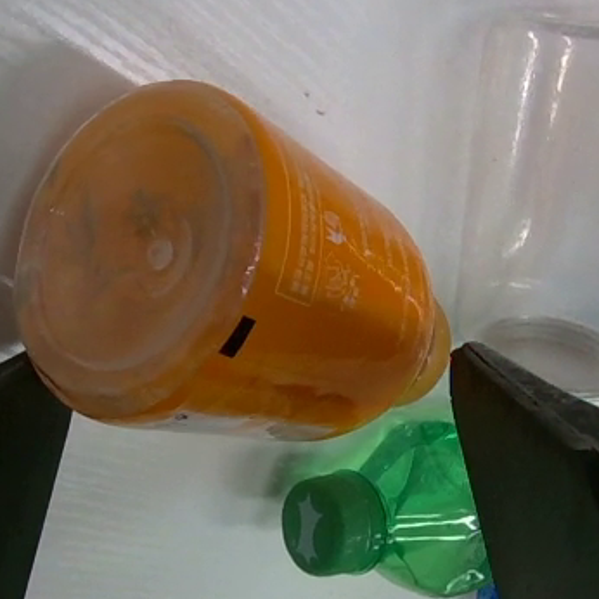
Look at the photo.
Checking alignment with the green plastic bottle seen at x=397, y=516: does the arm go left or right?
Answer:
Right
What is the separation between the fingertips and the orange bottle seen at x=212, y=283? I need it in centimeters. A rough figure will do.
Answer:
~5cm
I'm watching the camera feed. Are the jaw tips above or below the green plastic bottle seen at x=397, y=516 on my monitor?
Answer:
Above
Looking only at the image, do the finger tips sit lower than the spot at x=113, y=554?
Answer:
No
